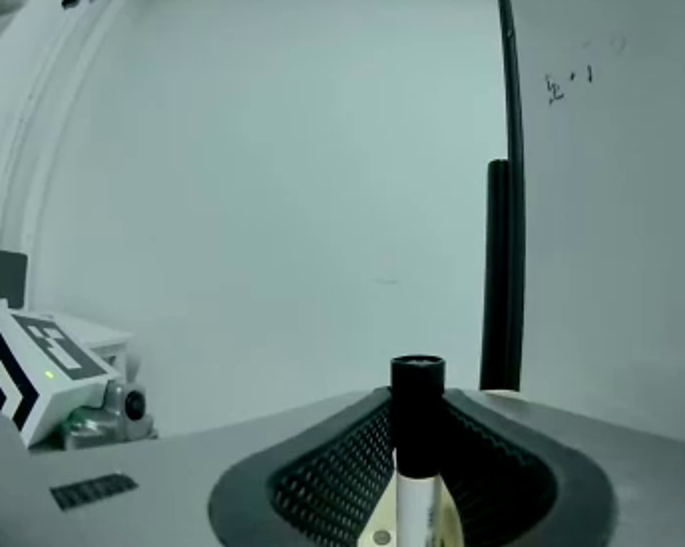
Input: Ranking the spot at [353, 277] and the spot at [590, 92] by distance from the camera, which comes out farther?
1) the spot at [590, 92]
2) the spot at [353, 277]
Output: 2)
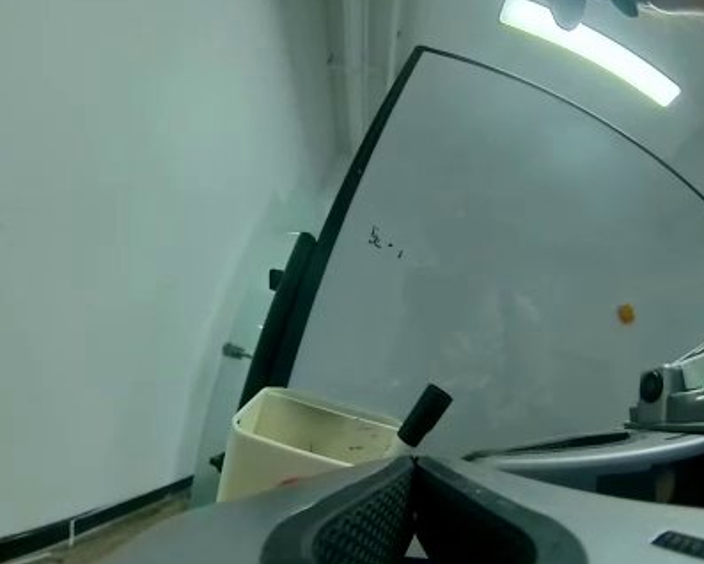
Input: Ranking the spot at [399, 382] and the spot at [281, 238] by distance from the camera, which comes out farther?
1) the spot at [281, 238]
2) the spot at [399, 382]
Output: 1)
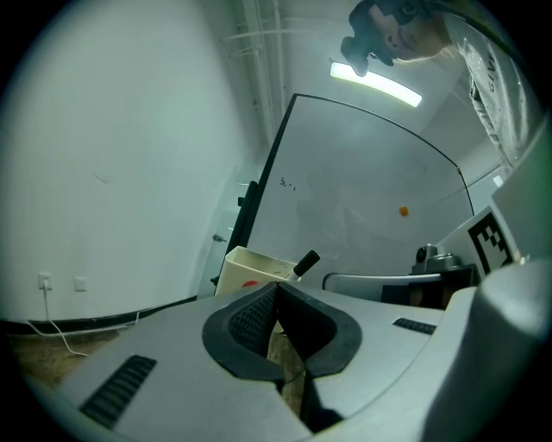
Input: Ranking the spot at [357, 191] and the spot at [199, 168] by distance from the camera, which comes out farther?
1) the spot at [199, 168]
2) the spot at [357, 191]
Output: 1)
